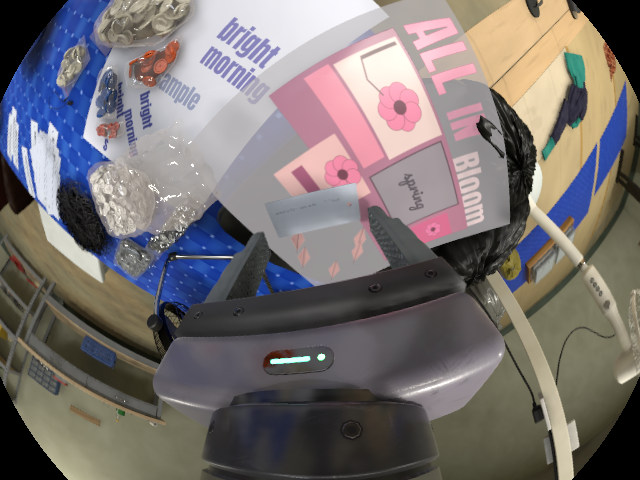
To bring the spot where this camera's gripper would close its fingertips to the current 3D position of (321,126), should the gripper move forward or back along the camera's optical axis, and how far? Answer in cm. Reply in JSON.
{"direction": "back", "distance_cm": 4.0}

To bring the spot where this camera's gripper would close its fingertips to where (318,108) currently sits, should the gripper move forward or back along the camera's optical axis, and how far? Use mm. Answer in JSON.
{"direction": "back", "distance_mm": 50}

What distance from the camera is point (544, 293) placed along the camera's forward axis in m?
1.79

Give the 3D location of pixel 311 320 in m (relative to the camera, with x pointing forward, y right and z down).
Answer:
(0.061, -0.003, 0.025)

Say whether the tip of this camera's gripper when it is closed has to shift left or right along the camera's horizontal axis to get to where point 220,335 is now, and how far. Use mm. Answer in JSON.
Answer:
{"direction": "left", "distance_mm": 33}

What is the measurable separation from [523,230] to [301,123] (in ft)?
1.00

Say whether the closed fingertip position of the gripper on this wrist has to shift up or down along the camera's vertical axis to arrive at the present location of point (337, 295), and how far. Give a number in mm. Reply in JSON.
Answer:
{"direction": "down", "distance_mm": 26}

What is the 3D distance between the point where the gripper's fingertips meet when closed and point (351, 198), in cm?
4.4

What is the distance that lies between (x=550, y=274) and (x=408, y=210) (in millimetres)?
2932

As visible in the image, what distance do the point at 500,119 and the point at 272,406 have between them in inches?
9.17

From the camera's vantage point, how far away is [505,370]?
1.92 metres

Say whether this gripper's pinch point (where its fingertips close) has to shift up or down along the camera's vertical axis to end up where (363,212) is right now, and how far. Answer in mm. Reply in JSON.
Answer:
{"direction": "up", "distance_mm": 19}

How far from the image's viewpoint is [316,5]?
93 mm

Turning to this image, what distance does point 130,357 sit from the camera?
1218 mm

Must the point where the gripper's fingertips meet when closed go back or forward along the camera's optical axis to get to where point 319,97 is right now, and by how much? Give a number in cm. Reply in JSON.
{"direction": "back", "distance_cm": 5.5}

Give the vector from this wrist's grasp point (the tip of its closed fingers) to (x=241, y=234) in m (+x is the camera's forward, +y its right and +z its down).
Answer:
(0.022, -0.079, 0.002)

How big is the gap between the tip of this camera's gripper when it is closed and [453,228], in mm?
159

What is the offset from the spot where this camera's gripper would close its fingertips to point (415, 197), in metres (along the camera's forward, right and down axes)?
(0.006, 0.098, -0.035)

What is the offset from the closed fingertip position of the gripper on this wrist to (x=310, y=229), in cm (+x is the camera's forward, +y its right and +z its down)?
(2.3, -0.7, -0.3)

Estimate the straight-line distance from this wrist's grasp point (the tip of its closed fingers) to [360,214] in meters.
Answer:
0.05
